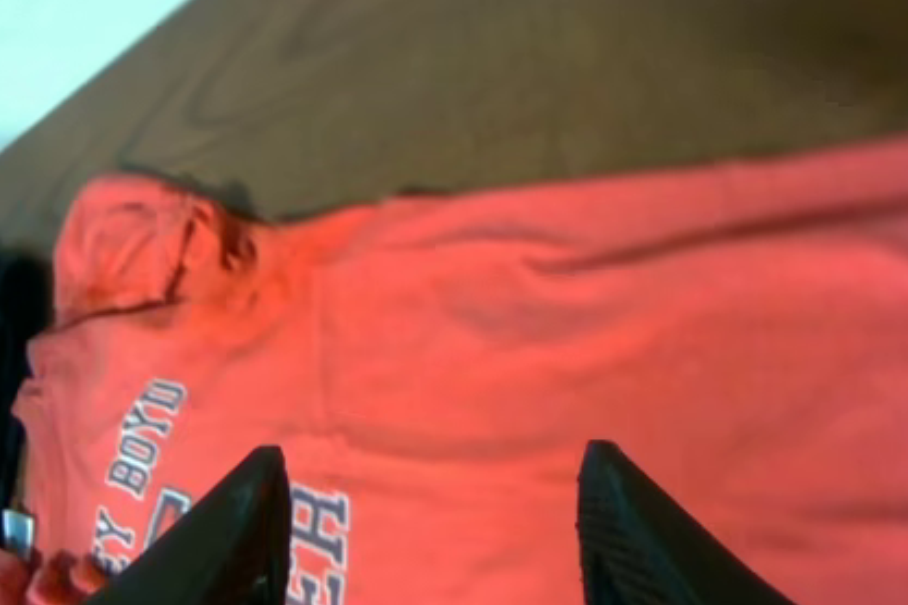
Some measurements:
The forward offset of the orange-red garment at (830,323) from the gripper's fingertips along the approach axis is 16.7 centimetres.
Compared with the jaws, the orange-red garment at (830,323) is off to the right.
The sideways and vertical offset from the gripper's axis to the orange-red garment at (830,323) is 15.7 centimetres right and 7.3 centimetres down.
